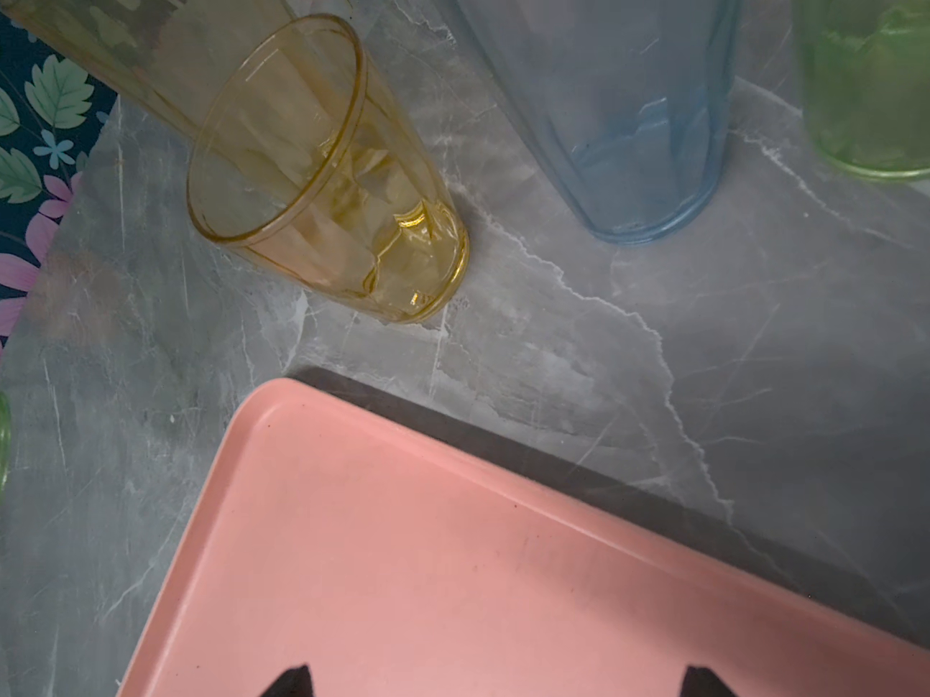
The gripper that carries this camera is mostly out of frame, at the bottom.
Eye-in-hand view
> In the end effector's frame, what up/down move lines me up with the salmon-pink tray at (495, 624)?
Shift 6 centimeters down.
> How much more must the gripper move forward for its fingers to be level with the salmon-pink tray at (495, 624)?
Close to 7 centimeters.
